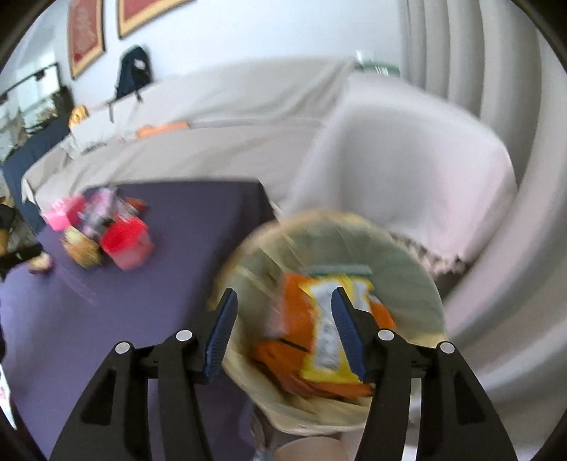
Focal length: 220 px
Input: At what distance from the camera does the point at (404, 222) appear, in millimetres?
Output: 310 mm from the camera.
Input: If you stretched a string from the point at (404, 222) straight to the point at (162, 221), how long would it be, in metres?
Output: I'd say 0.376 m.
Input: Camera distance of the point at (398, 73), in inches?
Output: 23.3 in, roughly.
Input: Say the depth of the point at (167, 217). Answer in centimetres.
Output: Somewhere near 30.2 cm.
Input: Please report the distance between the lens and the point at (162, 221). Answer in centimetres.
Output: It's 29.4 cm away.
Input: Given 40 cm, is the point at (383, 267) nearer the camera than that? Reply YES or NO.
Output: YES
